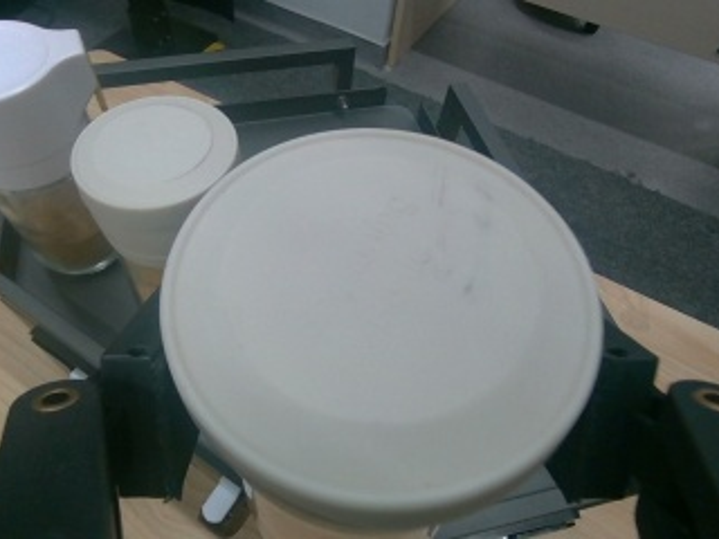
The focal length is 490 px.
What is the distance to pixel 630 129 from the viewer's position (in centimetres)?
151.3

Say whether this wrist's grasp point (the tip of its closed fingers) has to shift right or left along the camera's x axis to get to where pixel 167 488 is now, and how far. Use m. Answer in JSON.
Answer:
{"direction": "left", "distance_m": 0.027}

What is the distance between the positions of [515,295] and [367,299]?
22 millimetres

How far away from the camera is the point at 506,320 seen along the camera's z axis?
71 millimetres

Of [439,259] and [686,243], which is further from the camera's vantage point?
[686,243]

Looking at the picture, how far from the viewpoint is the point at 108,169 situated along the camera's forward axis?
0.463 feet

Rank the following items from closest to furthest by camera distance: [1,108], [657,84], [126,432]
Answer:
[126,432] < [1,108] < [657,84]

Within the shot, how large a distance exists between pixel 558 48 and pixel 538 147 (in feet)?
1.785

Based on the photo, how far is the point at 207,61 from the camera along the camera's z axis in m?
0.297

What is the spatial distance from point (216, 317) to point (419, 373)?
2.9 centimetres

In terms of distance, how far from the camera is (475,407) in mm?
64

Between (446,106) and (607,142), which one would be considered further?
(607,142)

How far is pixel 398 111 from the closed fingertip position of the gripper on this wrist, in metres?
0.274

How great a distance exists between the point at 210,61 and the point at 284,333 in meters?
0.282

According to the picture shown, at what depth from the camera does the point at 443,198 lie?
8.2 cm

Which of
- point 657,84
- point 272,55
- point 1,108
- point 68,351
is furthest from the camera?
point 657,84

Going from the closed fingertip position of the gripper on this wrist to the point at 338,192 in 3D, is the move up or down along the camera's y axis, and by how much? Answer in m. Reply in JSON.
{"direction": "up", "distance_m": 0.019}

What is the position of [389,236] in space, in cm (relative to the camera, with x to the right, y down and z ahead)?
(0.5, -0.5, 7.7)

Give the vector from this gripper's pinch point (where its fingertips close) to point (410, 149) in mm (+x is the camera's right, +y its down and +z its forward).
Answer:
(11, -28, -25)

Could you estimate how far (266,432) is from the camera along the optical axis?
5.9 cm

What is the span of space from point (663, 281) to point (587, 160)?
403mm

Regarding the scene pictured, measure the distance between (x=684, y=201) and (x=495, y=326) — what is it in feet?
5.069

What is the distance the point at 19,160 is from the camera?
0.181 m

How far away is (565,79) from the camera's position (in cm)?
163.4

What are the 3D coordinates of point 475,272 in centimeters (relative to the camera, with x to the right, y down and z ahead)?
(1.7, 0.1, 7.5)

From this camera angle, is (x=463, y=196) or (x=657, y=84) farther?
(x=657, y=84)

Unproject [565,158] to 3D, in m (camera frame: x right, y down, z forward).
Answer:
(0.567, -0.309, 1.417)
